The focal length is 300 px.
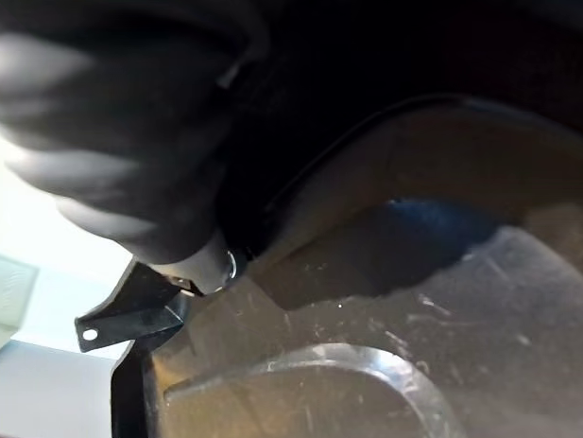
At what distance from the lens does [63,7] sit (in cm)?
10.1

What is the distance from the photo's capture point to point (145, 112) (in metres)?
0.130

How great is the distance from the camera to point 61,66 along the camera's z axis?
0.109 m

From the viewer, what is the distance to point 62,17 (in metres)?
0.103

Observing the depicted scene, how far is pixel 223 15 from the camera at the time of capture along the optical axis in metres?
0.127

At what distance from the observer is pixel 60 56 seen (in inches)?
4.22

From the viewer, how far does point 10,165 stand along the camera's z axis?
13.5 cm

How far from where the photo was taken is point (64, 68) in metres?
0.109

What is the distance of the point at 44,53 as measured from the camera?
4.18 inches
